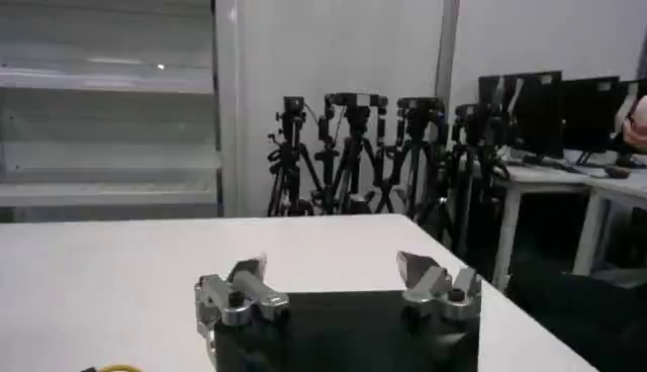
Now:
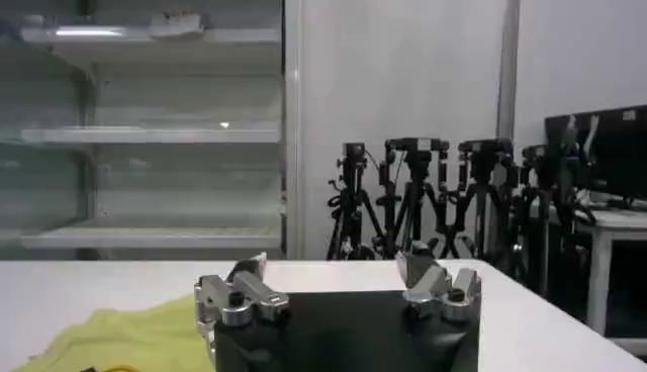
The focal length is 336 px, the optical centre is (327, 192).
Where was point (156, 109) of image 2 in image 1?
[67, 48]
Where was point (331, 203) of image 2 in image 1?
[270, 158]
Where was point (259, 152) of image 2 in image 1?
[193, 102]
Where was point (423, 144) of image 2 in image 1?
[362, 99]
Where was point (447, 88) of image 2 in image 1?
[389, 41]
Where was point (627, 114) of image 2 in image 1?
[545, 78]
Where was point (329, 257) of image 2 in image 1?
[268, 212]
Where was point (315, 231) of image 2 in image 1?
[253, 182]
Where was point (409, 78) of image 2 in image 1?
[353, 28]
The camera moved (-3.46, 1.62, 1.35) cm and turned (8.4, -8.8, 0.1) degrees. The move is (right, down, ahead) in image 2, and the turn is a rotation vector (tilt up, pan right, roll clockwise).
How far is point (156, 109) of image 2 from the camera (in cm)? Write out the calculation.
Same point in image 1: (67, 48)
Lens distortion: small
Corrected for the turn = (67, 48) rotated by (-8.4, 8.8, -0.1) degrees = (151, 114)
Parallax in x = 151 - 156 = -5 px, too small to triangulate
Depth by eye ≈ 151.3 cm
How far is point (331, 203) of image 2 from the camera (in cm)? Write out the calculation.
Same point in image 1: (270, 158)
Lens distortion: small
Corrected for the turn = (270, 158) rotated by (-8.4, 8.8, -0.1) degrees = (322, 208)
Parallax in x = 322 - 331 = -9 px, too small to triangulate
Depth by eye ≈ 147.0 cm
